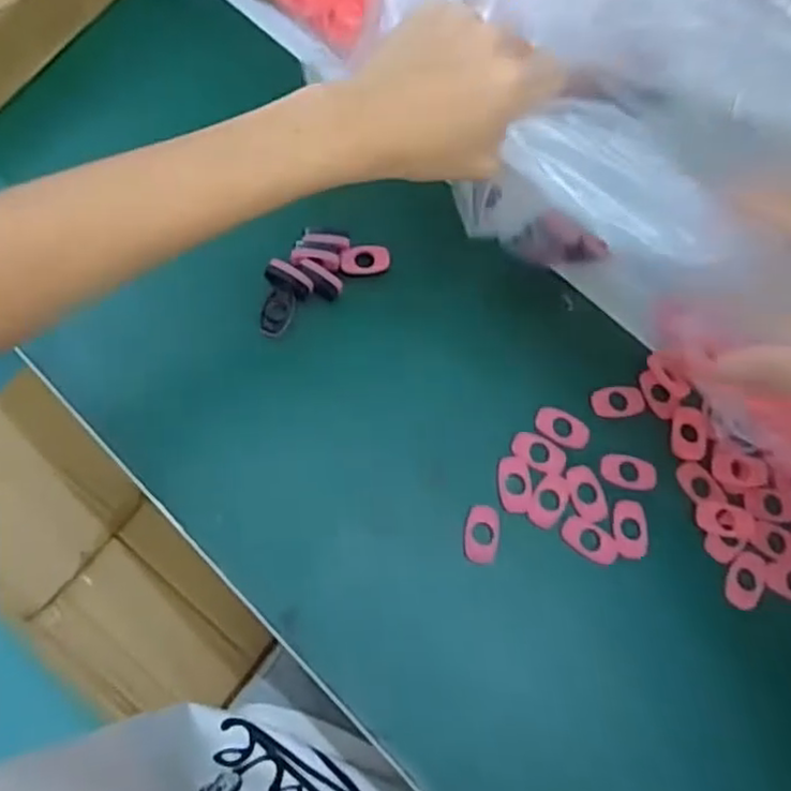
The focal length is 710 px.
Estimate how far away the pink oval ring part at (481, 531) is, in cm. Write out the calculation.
Edge pixels: (483, 504), (480, 564)
Actual size ≈ 3.6 cm
Size in the image = √((483 − 480)² + (564 − 504)²) = 60 px
Distance = focal length × actual size ÷ size in the image = 710 × 3.6 ÷ 60 = 42.6 cm
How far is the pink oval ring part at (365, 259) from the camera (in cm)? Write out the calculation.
Edge pixels: (339, 262), (390, 260)
Actual size ≈ 3.4 cm
Size in the image = √((390 − 339)² + (262 − 260)²) = 51 px
Distance = focal length × actual size ÷ size in the image = 710 × 3.4 ÷ 51 = 47.3 cm
